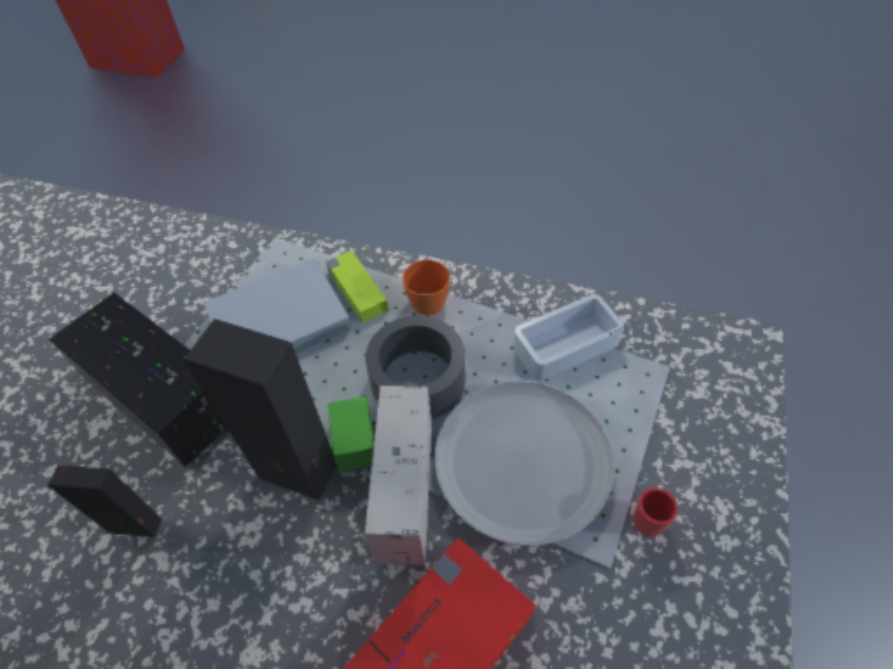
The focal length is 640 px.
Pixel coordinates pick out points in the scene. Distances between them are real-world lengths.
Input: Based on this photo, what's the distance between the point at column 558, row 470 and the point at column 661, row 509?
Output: 10.0 centimetres
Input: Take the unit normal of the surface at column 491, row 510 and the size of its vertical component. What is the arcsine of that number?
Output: 89°
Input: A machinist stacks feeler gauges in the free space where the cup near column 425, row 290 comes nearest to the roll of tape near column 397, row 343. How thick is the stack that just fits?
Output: 2.9 centimetres
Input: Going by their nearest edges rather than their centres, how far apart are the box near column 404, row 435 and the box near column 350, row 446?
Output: 0.7 centimetres
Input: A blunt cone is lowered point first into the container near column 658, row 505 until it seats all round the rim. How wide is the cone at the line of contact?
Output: 2.9 centimetres
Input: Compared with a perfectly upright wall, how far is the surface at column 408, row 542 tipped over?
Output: 1°
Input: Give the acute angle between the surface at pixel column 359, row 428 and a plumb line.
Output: 90°
